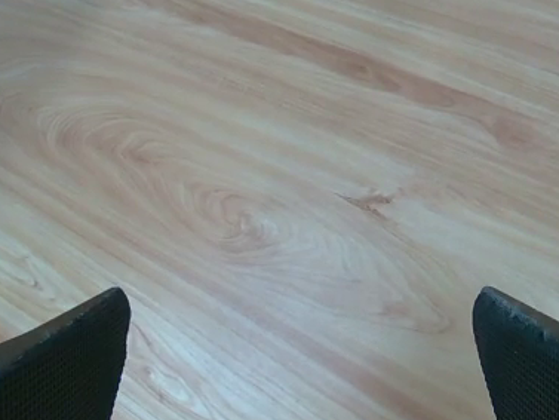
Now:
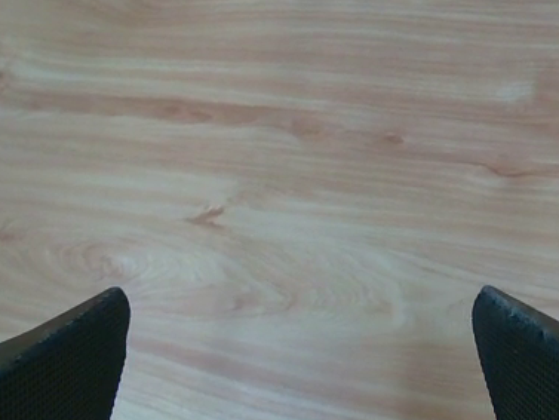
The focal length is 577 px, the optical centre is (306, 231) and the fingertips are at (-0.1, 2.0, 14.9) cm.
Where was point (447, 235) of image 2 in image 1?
out of view
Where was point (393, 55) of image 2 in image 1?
out of view
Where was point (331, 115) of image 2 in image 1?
[546, 125]
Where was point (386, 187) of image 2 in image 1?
out of view
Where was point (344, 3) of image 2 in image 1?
out of view
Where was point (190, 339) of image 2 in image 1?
[322, 332]
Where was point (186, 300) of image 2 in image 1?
[326, 288]
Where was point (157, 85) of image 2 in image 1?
[346, 33]
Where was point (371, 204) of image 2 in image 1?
out of view
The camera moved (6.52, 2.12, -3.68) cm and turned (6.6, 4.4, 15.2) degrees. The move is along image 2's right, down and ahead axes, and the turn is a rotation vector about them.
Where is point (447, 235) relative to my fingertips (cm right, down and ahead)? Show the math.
In image 1: out of view, so can't triangulate
Depth by eye ≈ 28.6 cm
Right of the camera = (x - centre x) * depth / focal length = (447 - 306) * 28.6 / 577 = 7.0 cm
Down from the camera = (y - centre y) * depth / focal length = (235 - 231) * 28.6 / 577 = 0.2 cm
Offset = (right, down, depth) - fingertips = (7.0, 0.2, 28.6) - (-0.1, 2.0, 14.9) = (7.1, -1.8, 13.7) cm
Between the fingers? no
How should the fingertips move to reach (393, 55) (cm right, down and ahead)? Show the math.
In image 1: out of view, so can't triangulate
Depth by eye ≈ 31.9 cm
Right of the camera = (x - centre x) * depth / focal length = (393 - 306) * 31.9 / 577 = 4.8 cm
Down from the camera = (y - centre y) * depth / focal length = (55 - 231) * 31.9 / 577 = -9.7 cm
Offset = (right, down, depth) - fingertips = (4.8, -9.7, 31.9) - (-0.1, 2.0, 14.9) = (4.9, -11.7, 17.0) cm
Between the fingers? no
